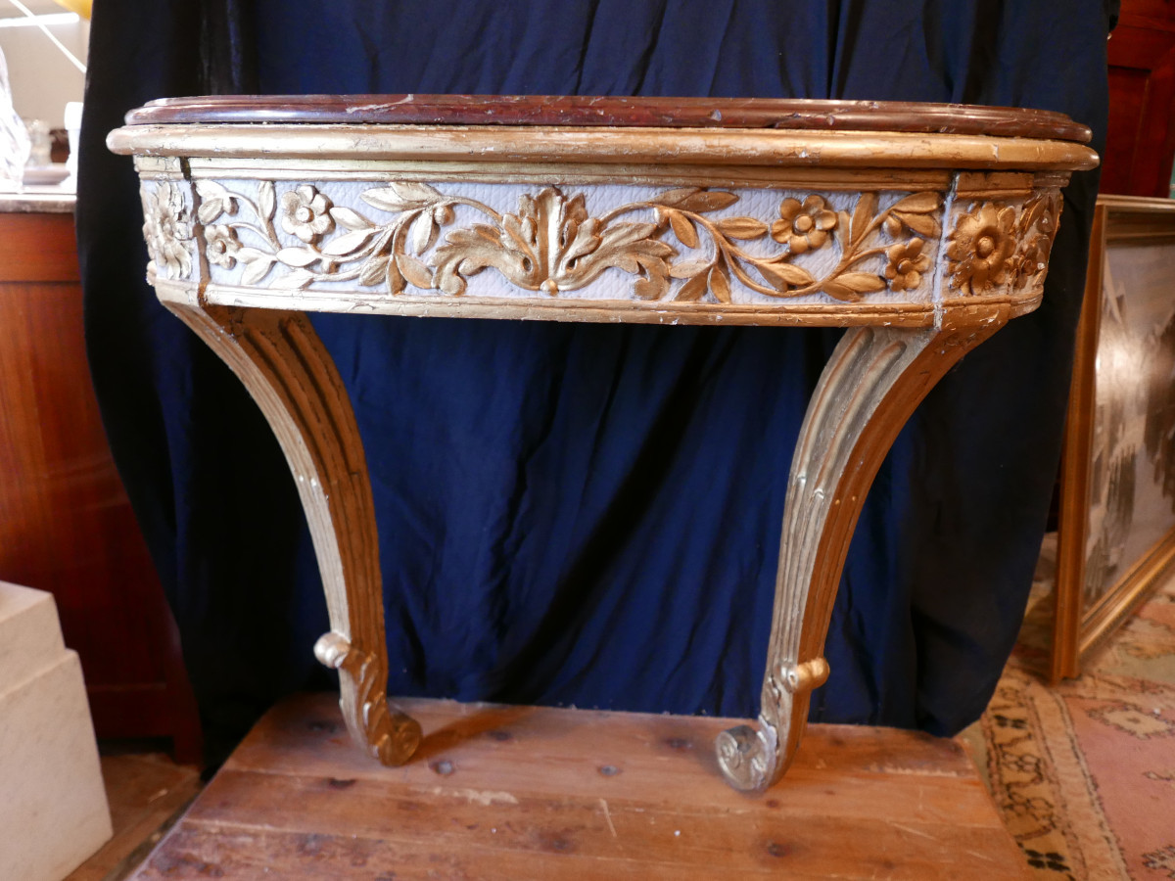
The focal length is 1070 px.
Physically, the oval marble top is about 930 mm in length.
